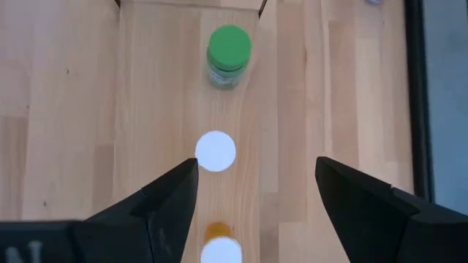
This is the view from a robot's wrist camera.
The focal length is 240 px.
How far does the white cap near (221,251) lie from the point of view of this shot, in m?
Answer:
It's about 0.260 m away.
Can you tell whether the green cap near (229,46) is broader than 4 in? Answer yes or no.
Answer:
No.
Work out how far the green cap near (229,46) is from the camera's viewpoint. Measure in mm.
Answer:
That's 247 mm.
